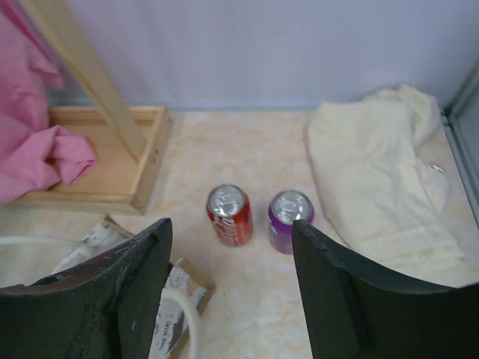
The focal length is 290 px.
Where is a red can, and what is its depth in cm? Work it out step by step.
Location: (228, 209)
Endpoints: (210, 219), (250, 211)
Span in pixels = sqrt((250 - 210)**2 + (219 - 211)**2) = 41 px
Physical span ~ 5.7 cm
Depth = focal length * physical span / span in pixels = 290 * 5.7 / 41 = 40.3 cm
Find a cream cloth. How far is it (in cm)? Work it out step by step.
Location: (383, 197)
Endpoints: (323, 210), (448, 182)
Span in pixels = sqrt((448 - 323)**2 + (210 - 182)**2) = 128 px
Physical span ~ 22.3 cm
Depth = focal length * physical span / span in pixels = 290 * 22.3 / 128 = 50.5 cm
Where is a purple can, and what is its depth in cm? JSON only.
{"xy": [290, 205], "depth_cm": 40.2}
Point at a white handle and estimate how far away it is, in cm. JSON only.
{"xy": [168, 293], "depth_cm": 27.1}
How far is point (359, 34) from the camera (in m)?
0.527
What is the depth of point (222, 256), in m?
0.492
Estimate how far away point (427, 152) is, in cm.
54.9
